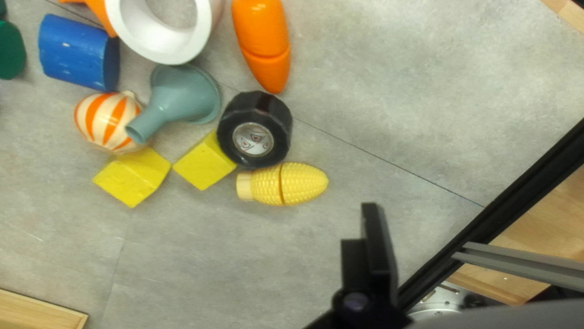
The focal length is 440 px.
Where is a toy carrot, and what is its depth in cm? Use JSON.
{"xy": [262, 37], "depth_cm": 27.9}
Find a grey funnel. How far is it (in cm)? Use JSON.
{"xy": [180, 97], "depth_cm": 32.1}
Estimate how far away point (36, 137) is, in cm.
37.4
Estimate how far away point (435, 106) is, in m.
0.345
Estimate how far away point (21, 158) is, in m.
0.390
